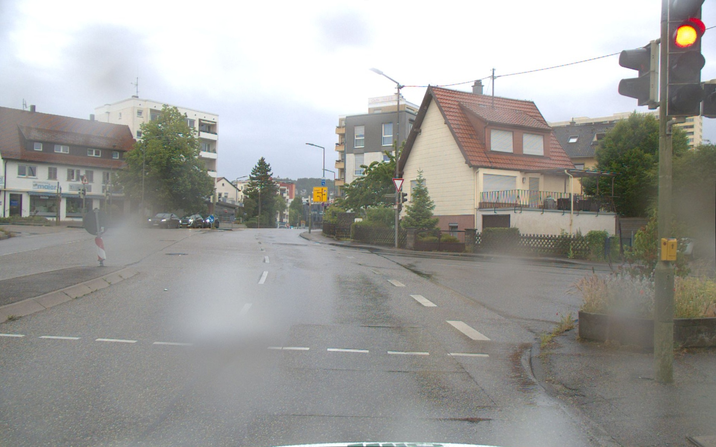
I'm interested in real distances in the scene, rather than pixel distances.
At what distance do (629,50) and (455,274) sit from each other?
1159 centimetres

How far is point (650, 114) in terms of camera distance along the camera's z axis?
40.2m

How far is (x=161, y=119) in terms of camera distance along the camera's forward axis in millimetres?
74252

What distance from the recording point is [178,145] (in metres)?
71.8

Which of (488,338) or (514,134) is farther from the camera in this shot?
(514,134)

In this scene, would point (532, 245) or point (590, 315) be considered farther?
point (532, 245)

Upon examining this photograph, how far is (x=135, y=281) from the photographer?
13.1 metres

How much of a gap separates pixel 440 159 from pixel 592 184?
1284 cm

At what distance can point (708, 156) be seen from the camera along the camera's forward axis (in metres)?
29.0

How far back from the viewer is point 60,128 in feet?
247

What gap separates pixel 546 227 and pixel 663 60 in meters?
26.1

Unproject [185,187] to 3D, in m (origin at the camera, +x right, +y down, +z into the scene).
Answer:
(-21.20, -3.63, 71.74)

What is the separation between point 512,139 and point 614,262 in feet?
92.3

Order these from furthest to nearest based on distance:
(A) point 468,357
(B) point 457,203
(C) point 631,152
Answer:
1. (C) point 631,152
2. (B) point 457,203
3. (A) point 468,357

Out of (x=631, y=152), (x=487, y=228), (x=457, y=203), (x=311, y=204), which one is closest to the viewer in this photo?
(x=487, y=228)

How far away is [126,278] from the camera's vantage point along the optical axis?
13.4 meters

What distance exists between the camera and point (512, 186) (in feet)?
111

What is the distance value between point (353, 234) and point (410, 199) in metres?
4.75

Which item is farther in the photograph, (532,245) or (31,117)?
(31,117)

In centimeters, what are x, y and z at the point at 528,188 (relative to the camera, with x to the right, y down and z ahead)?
(941, -170, 3443)

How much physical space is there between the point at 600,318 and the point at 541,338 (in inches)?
35.3

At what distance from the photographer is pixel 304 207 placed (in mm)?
62159

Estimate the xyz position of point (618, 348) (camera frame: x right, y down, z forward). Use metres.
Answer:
(2.90, 1.39, 6.84)
